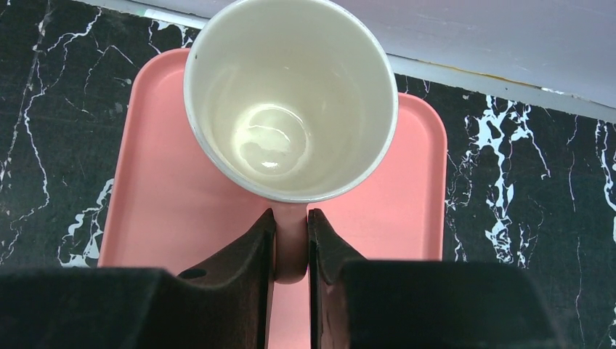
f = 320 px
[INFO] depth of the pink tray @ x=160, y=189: 19.7 centimetres
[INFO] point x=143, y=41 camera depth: 20.9 centimetres
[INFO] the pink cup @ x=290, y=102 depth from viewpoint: 15.0 centimetres
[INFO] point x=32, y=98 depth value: 19.0 centimetres
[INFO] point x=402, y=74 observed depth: 25.5 centimetres
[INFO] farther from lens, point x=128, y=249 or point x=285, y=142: point x=128, y=249
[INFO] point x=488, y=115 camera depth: 26.8 centimetres
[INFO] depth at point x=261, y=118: 14.8 centimetres
